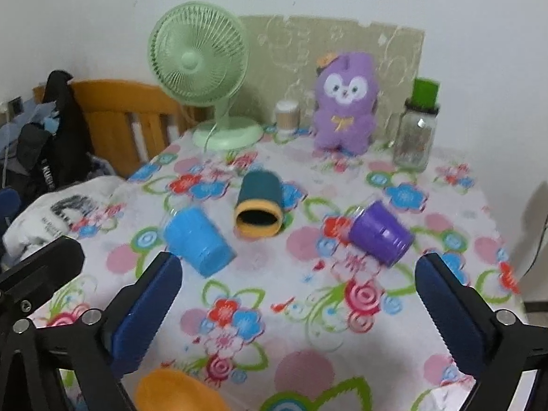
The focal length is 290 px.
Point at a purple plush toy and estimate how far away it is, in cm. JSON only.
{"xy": [347, 84], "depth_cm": 59.5}
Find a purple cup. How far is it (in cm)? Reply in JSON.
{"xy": [376, 230], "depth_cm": 35.4}
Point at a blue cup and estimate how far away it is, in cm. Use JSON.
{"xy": [192, 237], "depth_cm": 33.0}
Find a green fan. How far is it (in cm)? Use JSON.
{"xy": [197, 44], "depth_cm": 47.8}
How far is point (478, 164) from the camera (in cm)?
67.3
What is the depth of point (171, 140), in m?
0.867
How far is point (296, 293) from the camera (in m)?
0.329
